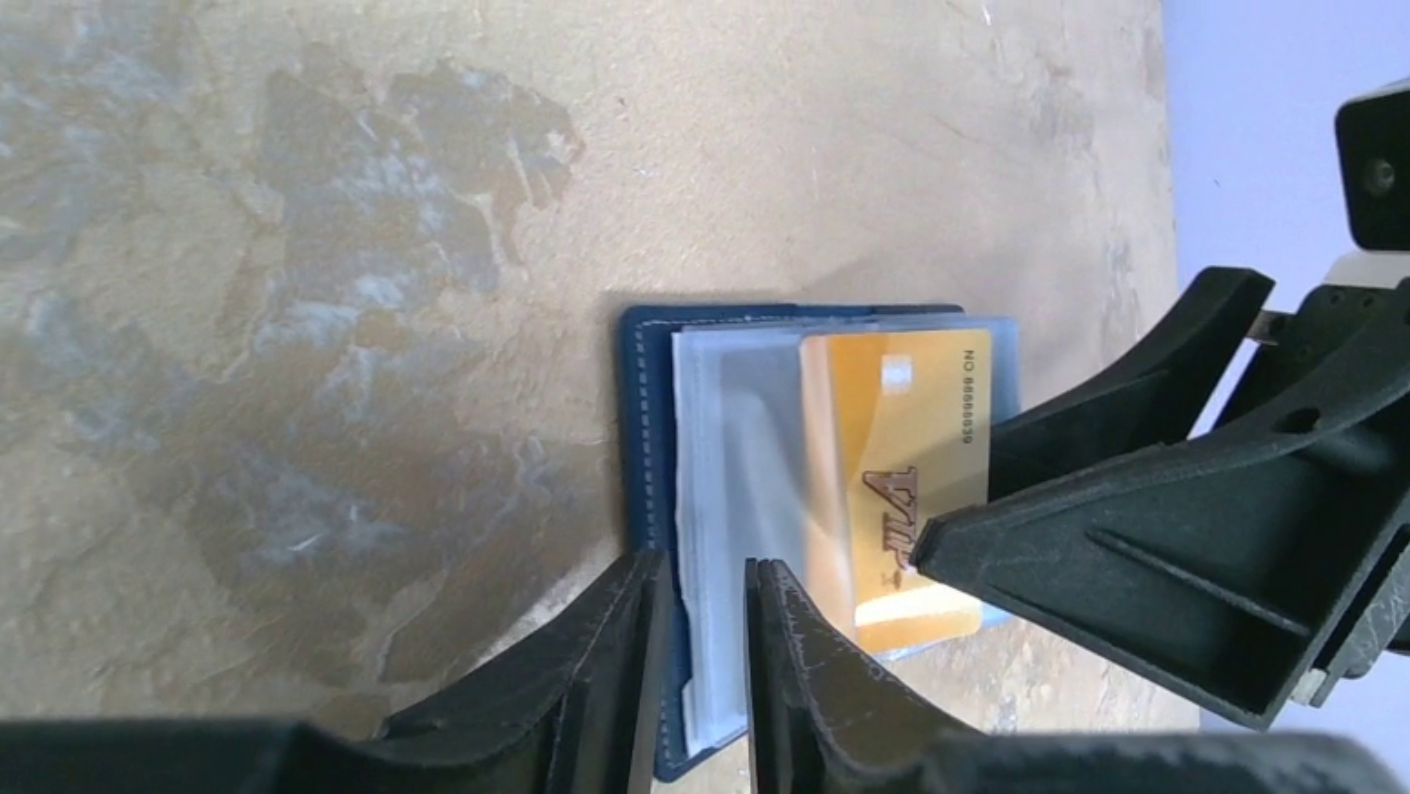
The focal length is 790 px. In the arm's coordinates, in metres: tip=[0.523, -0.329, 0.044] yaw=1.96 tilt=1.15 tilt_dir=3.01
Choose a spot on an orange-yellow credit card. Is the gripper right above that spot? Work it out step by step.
Orange-yellow credit card: at (896, 386)
Where the gripper would land: (616, 560)
Gap right in the picture ~ 0.065 m
Gap up in the picture ~ 0.042 m
Picture right, in the arm's axes = (cos(yaw), sin(yaw)) = (cos(1.96), sin(1.96)) = (-0.379, 0.925)
Picture up, in the arm's axes = (-sin(yaw), cos(yaw)) = (-0.925, -0.379)
Move = gap right * picture right + gap up * picture up = 0.065 * (-0.379, 0.925) + 0.042 * (-0.925, -0.379) = (-0.063, 0.044) m
Target = tip + move = (0.523, -0.329) + (-0.063, 0.044) = (0.460, -0.285) m
Length of the move = sqrt((-0.063)**2 + 0.044**2) = 0.077 m
Lined up (within 0.02 m)? 0.077 >= 0.02, so no
